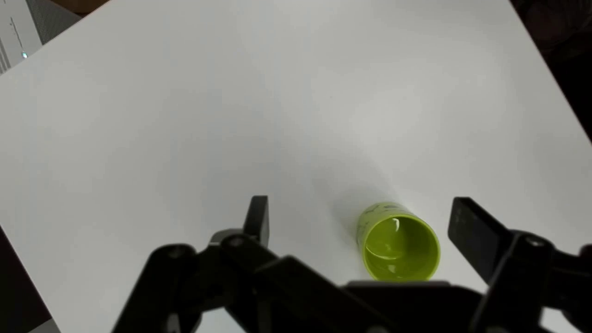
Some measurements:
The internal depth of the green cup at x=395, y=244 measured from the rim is 7.8 centimeters.
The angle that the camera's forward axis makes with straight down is 7 deg.
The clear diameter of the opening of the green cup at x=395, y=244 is 8.0 centimeters.
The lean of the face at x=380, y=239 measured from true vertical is 87 deg.
